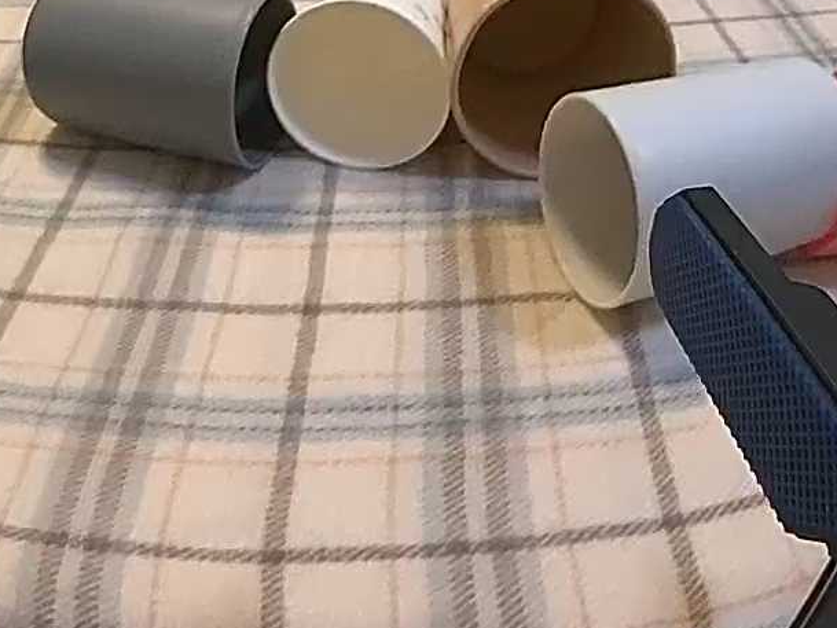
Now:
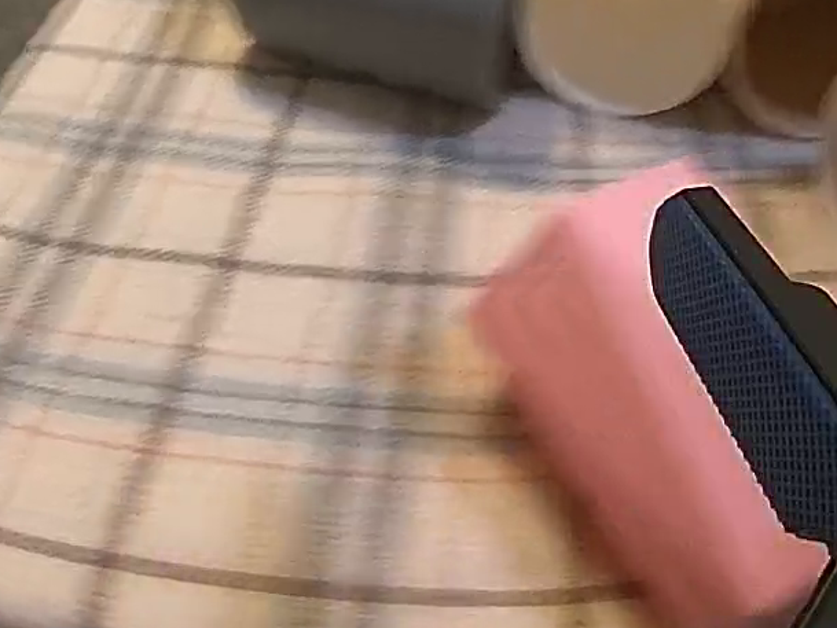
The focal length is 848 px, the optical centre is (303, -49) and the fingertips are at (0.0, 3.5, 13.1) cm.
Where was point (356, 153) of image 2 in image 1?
[129, 208]
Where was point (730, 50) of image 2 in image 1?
[453, 104]
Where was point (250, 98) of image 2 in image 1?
[49, 167]
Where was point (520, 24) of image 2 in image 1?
[271, 93]
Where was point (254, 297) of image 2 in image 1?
[35, 321]
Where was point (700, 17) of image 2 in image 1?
[428, 76]
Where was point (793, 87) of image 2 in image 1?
[523, 132]
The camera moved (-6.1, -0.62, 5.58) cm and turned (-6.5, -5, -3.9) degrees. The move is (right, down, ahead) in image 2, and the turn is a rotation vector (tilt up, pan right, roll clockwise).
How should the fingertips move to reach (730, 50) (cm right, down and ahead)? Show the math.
Same point in image 1: (453, 104)
Lens distortion: too large to triangulate
Estimated depth ≈ 25.5 cm
Right of the camera ≈ 14.2 cm
Down from the camera ≈ 3.3 cm
Offset = (right, down, depth) - fingertips = (14.2, 3.3, 25.5) - (0.0, 3.5, 13.1) = (14.2, -0.2, 12.4) cm
Is that point where the fingertips would close? no
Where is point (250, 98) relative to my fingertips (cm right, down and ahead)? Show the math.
Same point in image 1: (49, 167)
Lens distortion: too large to triangulate
Estimated depth ≈ 29.4 cm
Right of the camera = (x - centre x) * depth / focal length = (250 - 303) * 29.4 / 848 = -1.8 cm
Down from the camera = (y - centre y) * depth / focal length = (98 - (-49)) * 29.4 / 848 = 5.1 cm
Offset = (right, down, depth) - fingertips = (-1.8, 5.1, 29.4) - (0.0, 3.5, 13.1) = (-1.8, 1.6, 16.3) cm
Is that point where the fingertips would close? no
